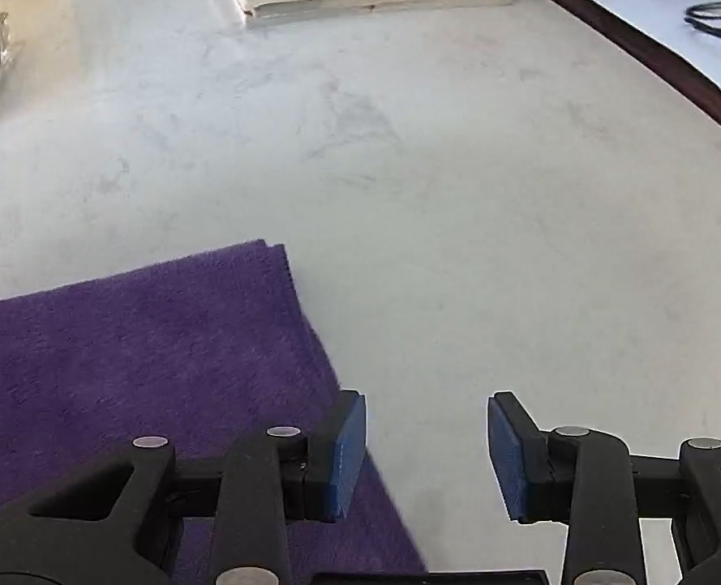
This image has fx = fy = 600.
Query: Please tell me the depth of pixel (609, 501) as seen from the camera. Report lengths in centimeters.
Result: Pixel (609, 501) appears at a camera distance of 7.1 cm.
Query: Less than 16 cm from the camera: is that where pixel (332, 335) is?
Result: No.
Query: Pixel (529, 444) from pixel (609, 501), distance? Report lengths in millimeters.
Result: The distance from pixel (529, 444) to pixel (609, 501) is 28 mm.
